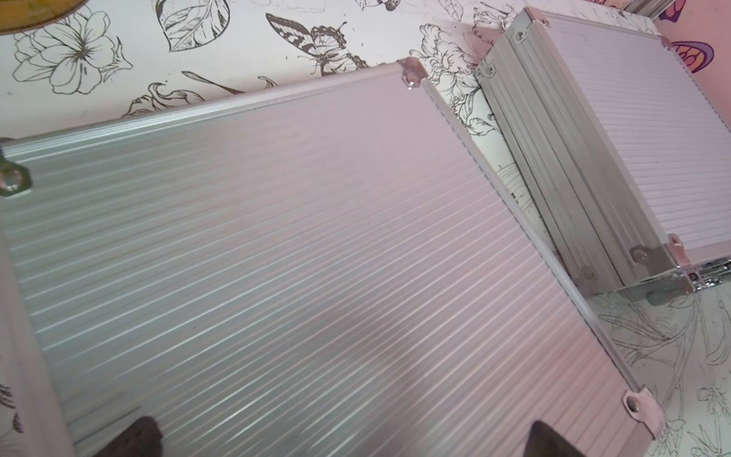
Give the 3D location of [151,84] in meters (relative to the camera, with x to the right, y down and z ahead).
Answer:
(-0.125, -0.078, 0.206)

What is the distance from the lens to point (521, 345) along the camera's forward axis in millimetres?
191

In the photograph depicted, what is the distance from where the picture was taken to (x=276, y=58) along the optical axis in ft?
0.84

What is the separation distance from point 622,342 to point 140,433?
31.1cm

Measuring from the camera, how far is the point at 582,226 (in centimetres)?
27.4

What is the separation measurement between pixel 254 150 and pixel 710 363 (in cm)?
37.7

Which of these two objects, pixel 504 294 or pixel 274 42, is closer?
pixel 504 294

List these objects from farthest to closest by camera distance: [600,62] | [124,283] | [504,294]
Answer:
[600,62] > [504,294] > [124,283]

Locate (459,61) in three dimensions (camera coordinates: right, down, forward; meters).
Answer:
(0.085, -0.144, 0.347)

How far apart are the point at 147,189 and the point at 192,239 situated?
3.3cm

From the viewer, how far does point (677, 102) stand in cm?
33.6

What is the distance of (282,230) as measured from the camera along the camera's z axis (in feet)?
0.51

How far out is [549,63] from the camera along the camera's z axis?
0.28m

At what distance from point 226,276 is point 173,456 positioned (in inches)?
2.41

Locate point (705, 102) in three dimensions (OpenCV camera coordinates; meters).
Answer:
(0.313, -0.109, 0.364)

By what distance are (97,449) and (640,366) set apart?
32.8cm

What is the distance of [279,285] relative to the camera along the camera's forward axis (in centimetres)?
14.4

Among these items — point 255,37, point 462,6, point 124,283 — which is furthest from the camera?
point 462,6

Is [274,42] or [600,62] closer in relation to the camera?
[274,42]

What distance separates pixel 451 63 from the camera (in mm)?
340

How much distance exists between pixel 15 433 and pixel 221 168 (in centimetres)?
12.2

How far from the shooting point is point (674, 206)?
0.845 feet

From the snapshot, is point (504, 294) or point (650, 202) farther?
point (650, 202)
